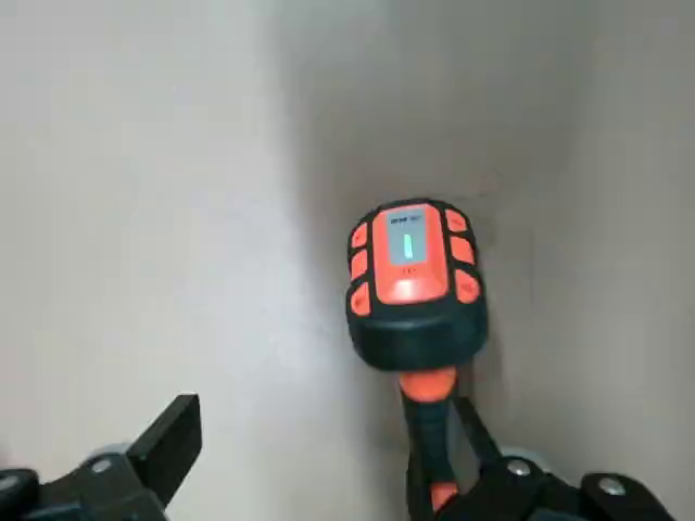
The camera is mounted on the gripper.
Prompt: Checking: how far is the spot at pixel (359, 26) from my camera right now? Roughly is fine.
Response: 25 cm

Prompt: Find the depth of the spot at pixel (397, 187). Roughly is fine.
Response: 27 cm

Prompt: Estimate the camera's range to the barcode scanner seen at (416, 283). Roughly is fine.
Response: 19 cm

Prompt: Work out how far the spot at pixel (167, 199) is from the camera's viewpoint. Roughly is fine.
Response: 29 cm

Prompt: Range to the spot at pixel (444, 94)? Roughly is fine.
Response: 25 cm

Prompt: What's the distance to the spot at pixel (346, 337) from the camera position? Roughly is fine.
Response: 30 cm

